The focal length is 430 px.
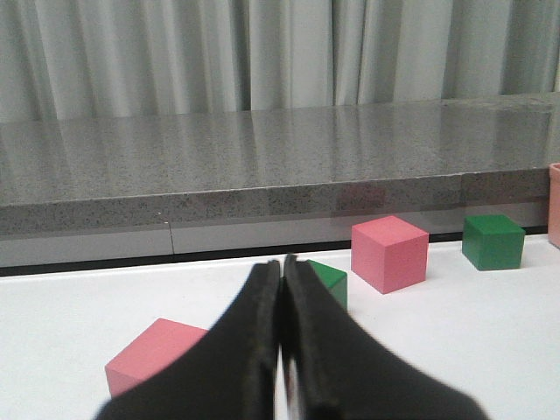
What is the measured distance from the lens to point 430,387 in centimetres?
6.2

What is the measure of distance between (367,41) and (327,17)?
117 millimetres

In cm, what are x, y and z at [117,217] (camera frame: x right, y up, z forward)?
(-20.2, -3.3, 53.4)

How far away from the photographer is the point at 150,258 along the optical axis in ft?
1.851

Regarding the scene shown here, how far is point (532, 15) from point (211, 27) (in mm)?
820

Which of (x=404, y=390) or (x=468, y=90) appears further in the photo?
(x=468, y=90)

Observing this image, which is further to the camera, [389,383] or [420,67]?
[420,67]

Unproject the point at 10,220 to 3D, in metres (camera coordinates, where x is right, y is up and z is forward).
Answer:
(-0.328, -0.037, 0.524)

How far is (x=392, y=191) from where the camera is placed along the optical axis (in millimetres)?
542

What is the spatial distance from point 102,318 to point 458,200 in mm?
444

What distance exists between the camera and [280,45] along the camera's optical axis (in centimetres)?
109.4

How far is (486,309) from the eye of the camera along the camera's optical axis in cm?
43.9

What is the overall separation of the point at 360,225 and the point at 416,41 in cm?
78.7

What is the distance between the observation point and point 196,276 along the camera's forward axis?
0.525 metres

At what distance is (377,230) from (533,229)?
24.8cm

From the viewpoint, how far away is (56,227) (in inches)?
21.03

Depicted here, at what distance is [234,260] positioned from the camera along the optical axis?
557mm

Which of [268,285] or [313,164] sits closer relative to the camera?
[268,285]

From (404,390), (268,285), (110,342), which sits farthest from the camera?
(110,342)

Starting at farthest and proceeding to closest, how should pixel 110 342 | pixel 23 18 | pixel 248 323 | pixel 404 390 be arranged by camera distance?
1. pixel 23 18
2. pixel 110 342
3. pixel 248 323
4. pixel 404 390

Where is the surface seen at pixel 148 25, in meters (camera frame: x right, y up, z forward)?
(-0.326, 0.406, 1.065)

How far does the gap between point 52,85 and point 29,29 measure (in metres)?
0.142

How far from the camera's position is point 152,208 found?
533 millimetres
